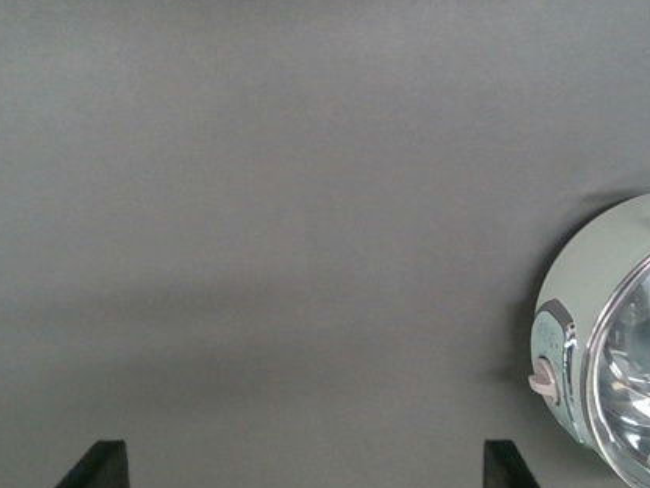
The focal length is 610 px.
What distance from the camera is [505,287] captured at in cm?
57.1

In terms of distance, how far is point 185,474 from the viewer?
2.046 feet

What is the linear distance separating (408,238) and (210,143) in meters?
0.201

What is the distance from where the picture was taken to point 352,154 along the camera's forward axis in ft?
1.792

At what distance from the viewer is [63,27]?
52.8 cm

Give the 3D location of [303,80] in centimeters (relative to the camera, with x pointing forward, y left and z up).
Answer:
(53.3, 1.8, 14.4)

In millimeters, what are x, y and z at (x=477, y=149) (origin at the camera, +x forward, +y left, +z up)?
(542, -137, 85)

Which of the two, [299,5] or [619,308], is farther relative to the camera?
[299,5]

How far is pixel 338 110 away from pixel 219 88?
0.107m

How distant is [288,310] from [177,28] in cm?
27.2

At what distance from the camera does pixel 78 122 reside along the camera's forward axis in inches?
21.49

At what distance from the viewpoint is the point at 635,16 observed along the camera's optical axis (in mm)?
513

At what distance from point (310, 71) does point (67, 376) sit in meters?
0.379

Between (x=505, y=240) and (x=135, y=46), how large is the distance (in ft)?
1.232

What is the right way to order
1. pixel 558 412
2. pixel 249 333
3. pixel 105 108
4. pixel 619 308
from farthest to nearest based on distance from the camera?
pixel 249 333
pixel 105 108
pixel 558 412
pixel 619 308

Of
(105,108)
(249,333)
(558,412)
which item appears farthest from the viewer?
(249,333)

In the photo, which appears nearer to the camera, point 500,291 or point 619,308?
point 619,308

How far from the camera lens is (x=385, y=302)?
0.577m

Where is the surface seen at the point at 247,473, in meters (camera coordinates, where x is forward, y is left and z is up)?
(0.622, 0.080, -0.236)

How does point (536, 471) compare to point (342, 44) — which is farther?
point (536, 471)

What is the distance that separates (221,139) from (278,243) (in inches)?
4.23

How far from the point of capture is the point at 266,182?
554 millimetres

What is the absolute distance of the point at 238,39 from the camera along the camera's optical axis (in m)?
0.527
